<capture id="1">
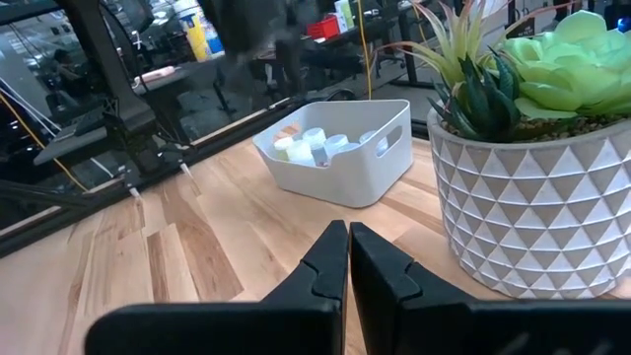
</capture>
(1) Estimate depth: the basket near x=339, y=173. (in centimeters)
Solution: 35.6cm from the camera.
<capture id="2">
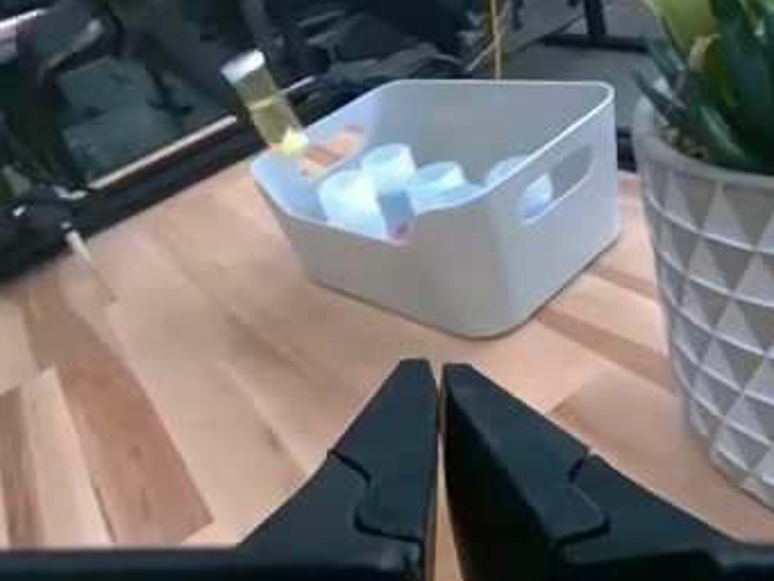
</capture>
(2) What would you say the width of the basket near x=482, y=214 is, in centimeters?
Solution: I'd estimate 20.2cm.
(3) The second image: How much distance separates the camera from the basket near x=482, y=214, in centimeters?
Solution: 34.1cm.
